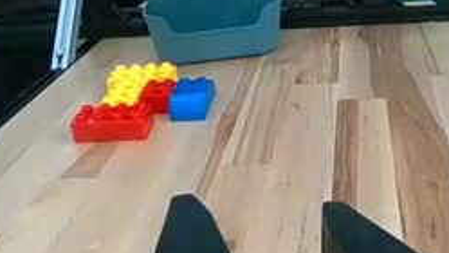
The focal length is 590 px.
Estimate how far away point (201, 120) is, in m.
0.53
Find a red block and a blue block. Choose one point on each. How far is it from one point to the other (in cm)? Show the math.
Red block: pixel (105, 123), depth: about 49.8 cm
Blue block: pixel (193, 96), depth: about 52.5 cm
Offset across the image: about 7.6 cm
Depth offset = 52.5 - 49.8 = 2.7 cm
Straight-line distance = sqrt(offset across the image^2 + depth offset^2) = sqrt(7.6^2 + 2.7^2) = 8.1 cm
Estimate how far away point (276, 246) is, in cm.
35.8
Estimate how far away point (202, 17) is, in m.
0.72
